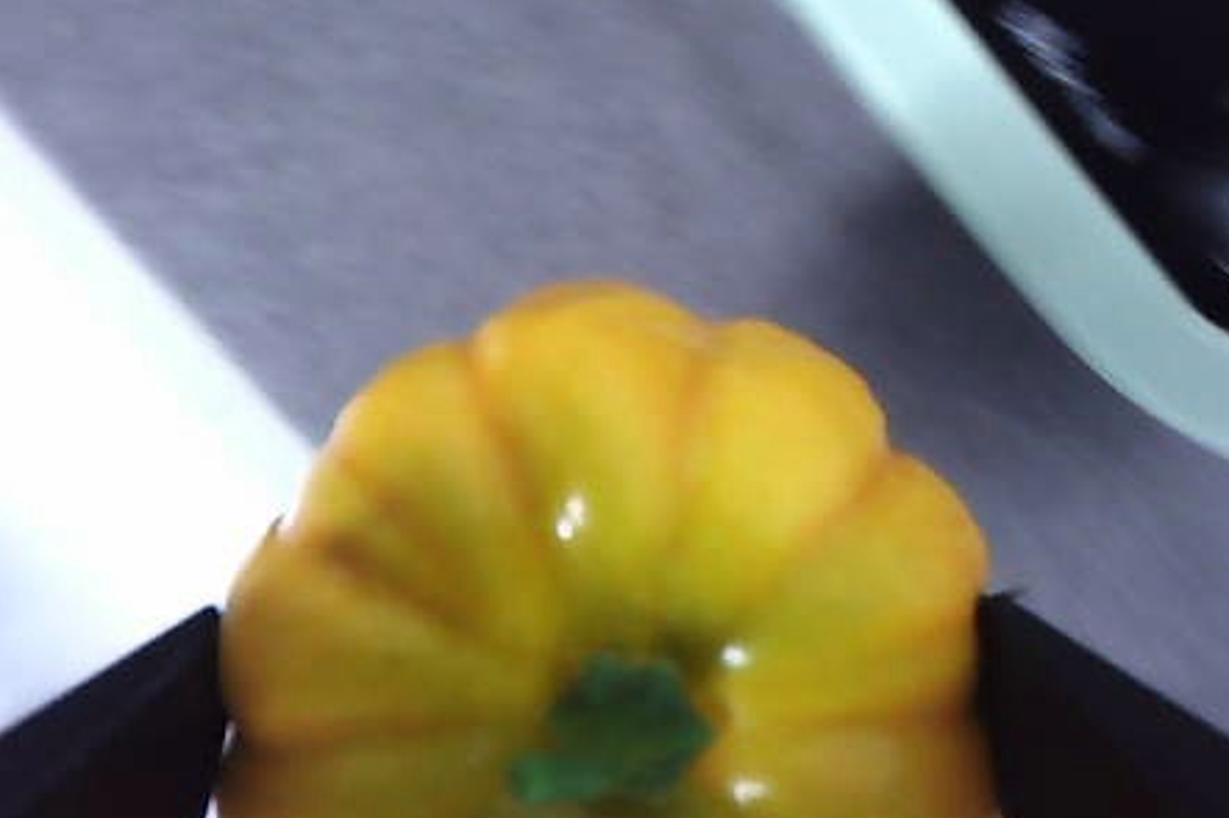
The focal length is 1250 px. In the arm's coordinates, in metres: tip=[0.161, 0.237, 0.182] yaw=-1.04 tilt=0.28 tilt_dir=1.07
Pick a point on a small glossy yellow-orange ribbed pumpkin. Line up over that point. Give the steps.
Small glossy yellow-orange ribbed pumpkin: at (607, 638)
Going straight down, the gripper lands at: (610, 644)
Error right in the image ≈ 0.002 m
Error up in the image ≈ 0.008 m
Image right, in the arm's axes = (cos(yaw), sin(yaw)) = (cos(-1.04), sin(-1.04)) = (0.506, -0.862)
Image up, in the arm's axes = (-sin(yaw), cos(yaw)) = (0.862, 0.506)
Move = error right × image right + error up × image up = 0.002 × (0.506, -0.862) + 0.008 × (0.862, 0.506) = (0.008, 0.002) m
Goal = tip + move = (0.161, 0.237) + (0.008, 0.002) = (0.169, 0.239) m
Length of the move = √(0.008² + 0.002²) = 0.008 m
Lined up to begin with (within 0.02 m)? 0.008 < 0.02, so yes
